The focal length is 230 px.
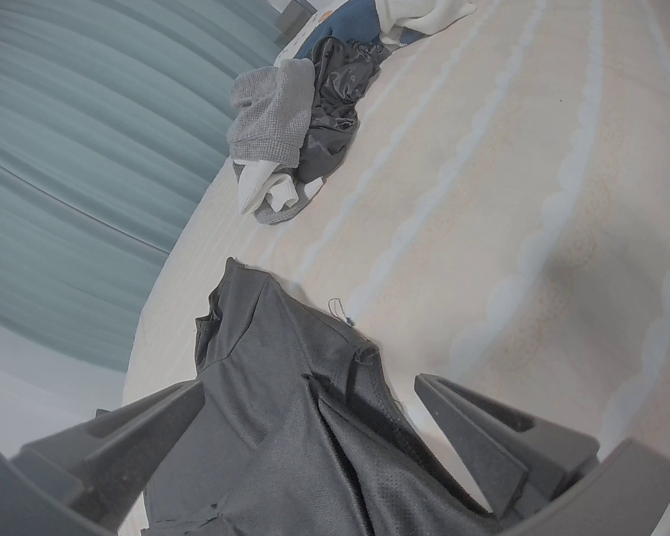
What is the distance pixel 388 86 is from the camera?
0.852ft

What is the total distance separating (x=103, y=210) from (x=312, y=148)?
1630 millimetres

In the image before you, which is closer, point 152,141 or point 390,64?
point 390,64

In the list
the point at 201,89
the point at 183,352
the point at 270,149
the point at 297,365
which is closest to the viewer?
the point at 297,365

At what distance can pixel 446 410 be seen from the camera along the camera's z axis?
0.231ft

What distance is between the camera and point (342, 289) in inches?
7.07

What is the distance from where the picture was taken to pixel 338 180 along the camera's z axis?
24.4cm

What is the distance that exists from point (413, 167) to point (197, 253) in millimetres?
608

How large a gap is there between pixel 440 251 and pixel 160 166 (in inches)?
61.21

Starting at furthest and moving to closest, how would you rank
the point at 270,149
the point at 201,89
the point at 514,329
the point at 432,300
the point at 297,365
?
the point at 201,89 → the point at 270,149 → the point at 297,365 → the point at 432,300 → the point at 514,329

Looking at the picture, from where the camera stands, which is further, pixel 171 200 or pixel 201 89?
pixel 171 200

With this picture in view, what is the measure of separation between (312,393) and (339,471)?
0.050 meters

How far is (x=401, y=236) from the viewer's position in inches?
6.43

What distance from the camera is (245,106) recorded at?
0.830 ft

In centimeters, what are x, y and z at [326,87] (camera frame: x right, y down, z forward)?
(-0.5, -25.4, 27.6)

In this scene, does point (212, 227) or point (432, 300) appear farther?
point (212, 227)

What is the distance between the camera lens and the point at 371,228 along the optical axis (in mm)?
186

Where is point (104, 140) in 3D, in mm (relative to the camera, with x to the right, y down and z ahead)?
(-1297, -748, 816)

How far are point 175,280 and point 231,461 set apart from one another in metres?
0.723

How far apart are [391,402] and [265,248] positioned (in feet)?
0.776

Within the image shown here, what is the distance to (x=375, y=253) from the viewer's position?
0.566 feet

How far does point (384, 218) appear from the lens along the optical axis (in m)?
0.181

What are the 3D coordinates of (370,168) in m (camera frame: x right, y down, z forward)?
(0.036, -0.097, 0.217)
